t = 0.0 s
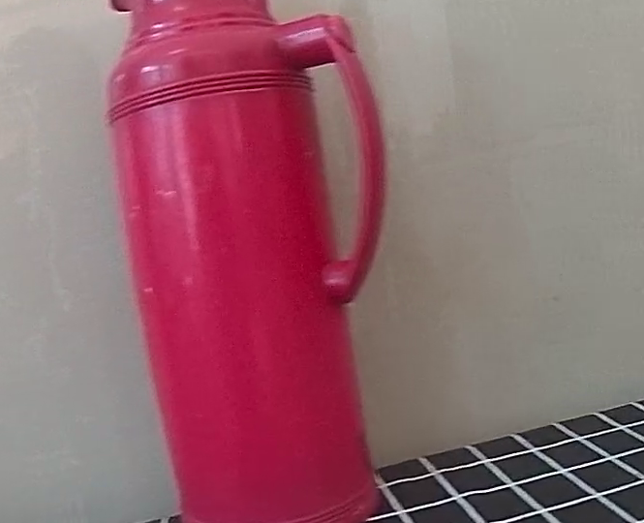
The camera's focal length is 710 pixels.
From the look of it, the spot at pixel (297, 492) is 15.9 inches from the camera.
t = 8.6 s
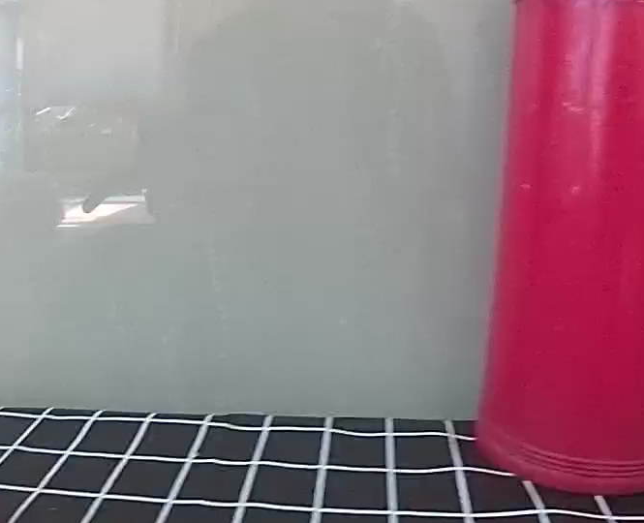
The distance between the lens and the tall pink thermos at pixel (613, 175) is 13.8 inches.
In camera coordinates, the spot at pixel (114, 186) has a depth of 19.0 inches.
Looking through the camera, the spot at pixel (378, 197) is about 18.7 inches away.
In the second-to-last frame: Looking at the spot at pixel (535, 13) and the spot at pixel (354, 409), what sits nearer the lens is the spot at pixel (354, 409).
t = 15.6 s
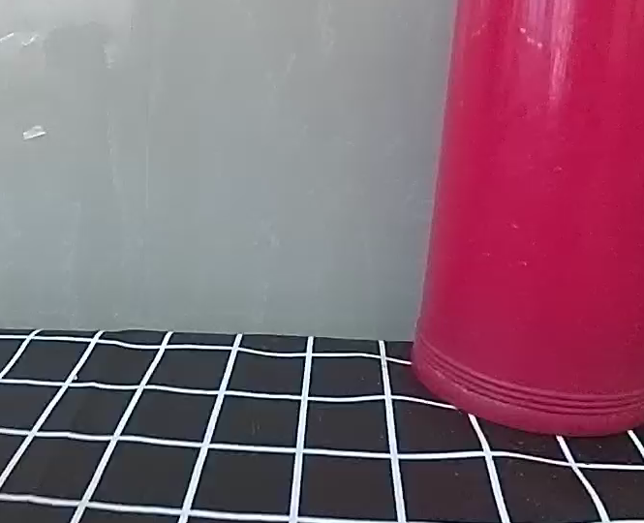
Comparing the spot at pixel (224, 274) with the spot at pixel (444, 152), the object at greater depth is the spot at pixel (224, 274).
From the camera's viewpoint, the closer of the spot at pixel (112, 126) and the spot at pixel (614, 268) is the spot at pixel (614, 268).
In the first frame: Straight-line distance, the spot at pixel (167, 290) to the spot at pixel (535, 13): 14.6 inches.
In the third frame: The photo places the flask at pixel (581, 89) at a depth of 11.2 inches.
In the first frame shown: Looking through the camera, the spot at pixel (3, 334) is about 19.3 inches away.
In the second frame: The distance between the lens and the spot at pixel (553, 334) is 14.7 inches.
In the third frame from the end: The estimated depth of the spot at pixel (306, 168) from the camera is 16.5 inches.
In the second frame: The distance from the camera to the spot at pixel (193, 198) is 19.0 inches.
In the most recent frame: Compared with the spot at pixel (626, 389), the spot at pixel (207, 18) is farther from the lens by 3.1 inches.
